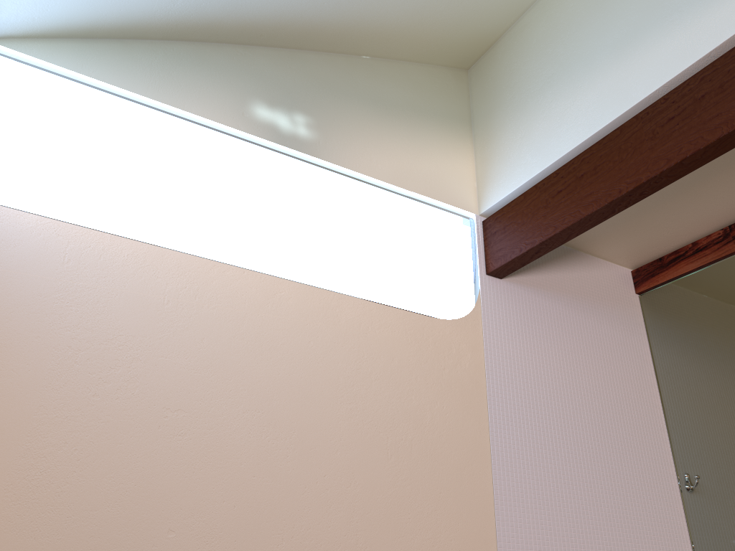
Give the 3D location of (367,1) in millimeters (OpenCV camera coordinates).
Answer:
(-2, -1287, 2730)

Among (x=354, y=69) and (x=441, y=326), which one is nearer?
(x=441, y=326)

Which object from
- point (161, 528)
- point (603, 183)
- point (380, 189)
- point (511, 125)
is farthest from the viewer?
point (511, 125)

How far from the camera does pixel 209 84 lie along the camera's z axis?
8.25 feet

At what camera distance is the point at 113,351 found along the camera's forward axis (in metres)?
1.86

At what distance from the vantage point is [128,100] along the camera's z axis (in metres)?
2.31

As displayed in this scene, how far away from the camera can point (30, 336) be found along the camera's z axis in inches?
69.5

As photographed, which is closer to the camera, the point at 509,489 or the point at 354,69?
the point at 509,489

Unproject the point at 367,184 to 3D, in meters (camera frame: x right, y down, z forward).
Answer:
(0.00, -0.50, 2.73)

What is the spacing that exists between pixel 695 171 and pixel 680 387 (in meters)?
1.01

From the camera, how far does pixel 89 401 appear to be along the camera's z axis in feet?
5.82

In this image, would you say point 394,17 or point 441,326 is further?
point 394,17

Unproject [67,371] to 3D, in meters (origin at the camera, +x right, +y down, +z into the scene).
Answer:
(-0.84, 0.20, 1.78)

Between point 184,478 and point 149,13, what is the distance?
167 centimetres

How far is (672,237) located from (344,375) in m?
1.88

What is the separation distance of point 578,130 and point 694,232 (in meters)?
0.97

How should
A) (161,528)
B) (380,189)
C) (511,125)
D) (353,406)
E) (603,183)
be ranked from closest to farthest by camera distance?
(161,528), (353,406), (603,183), (380,189), (511,125)

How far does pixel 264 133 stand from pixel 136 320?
990 mm

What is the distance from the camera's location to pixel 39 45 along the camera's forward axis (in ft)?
7.24

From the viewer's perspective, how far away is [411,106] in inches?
122

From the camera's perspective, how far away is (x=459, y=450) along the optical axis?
2348 mm

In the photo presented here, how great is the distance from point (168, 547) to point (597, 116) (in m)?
2.12

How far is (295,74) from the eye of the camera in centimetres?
279
